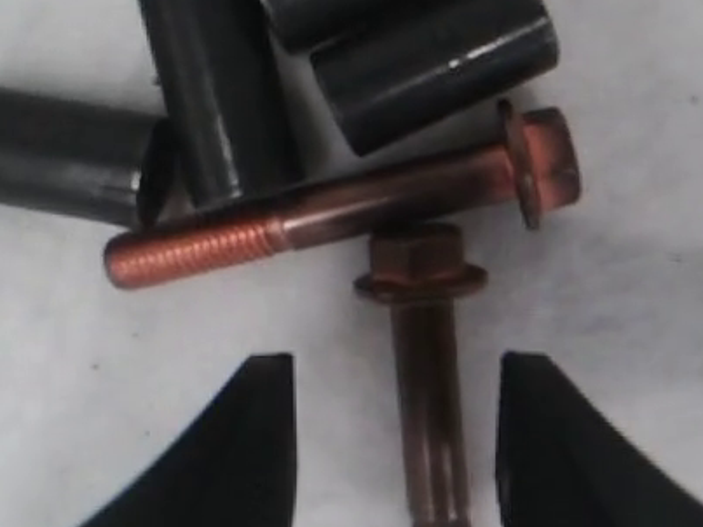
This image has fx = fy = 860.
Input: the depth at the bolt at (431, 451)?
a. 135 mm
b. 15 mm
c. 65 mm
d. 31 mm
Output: a
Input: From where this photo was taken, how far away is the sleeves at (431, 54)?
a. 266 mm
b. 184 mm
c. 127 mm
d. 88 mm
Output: c
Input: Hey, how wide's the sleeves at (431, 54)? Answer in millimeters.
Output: 15 mm
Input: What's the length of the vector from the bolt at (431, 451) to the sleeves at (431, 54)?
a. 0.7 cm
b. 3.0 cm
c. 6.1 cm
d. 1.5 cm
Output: c
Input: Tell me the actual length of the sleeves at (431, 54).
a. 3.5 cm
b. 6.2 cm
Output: a
